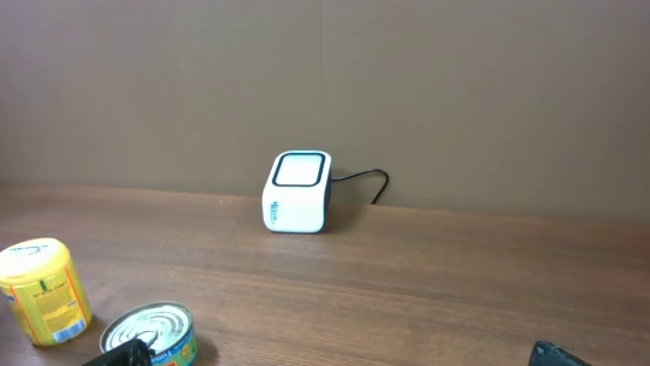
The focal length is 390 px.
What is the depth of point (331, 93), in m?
0.605
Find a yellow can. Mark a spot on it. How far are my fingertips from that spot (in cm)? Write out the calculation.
Where the fingertips would meet: pixel (338, 358), depth ~ 9.5 cm
Yellow can: pixel (34, 271), depth ~ 33.6 cm
Ahead = object depth - fingertip depth = 33.6 - 9.5 = 24.1 cm
Right of the fingertips ~ -26.5 cm
Down from the fingertips ~ 1.4 cm
Distance = sqrt(ahead**2 + right**2 + down**2) = sqrt(24.1**2 + (-26.5)**2 + 1.4**2) = 35.8 cm
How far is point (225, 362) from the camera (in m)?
0.339
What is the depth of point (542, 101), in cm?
53.8
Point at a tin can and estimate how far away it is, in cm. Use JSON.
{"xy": [157, 324], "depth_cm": 34.0}
